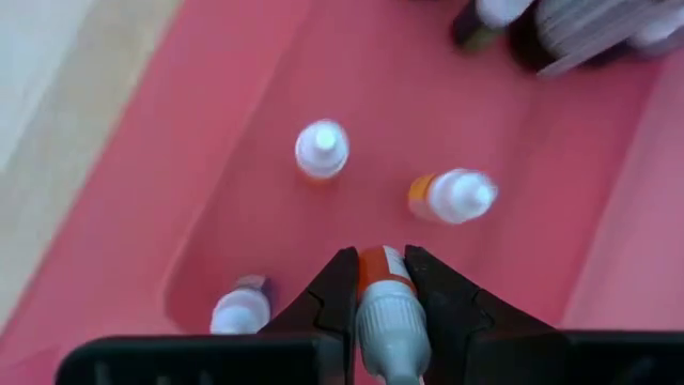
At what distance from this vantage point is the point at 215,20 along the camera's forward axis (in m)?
0.153

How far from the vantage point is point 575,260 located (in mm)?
169

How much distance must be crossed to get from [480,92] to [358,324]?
137mm

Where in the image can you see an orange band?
[382,280]

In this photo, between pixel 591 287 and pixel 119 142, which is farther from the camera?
pixel 591 287

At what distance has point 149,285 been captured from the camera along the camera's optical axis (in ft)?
0.470

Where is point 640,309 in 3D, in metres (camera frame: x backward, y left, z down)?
(-0.173, -0.149, 0.057)

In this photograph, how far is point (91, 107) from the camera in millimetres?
143

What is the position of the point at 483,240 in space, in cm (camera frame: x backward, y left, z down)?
(-16.4, -6.6, 2.1)

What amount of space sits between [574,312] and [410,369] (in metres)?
0.145

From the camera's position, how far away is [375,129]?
6.27 inches

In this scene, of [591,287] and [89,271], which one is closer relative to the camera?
[89,271]

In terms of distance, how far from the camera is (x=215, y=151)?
0.150m

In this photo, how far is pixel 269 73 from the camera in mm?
155

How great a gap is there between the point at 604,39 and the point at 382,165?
10.4cm

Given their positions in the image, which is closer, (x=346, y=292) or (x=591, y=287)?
(x=346, y=292)

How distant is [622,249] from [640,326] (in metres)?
0.039

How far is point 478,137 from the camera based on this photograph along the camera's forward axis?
16.6 cm
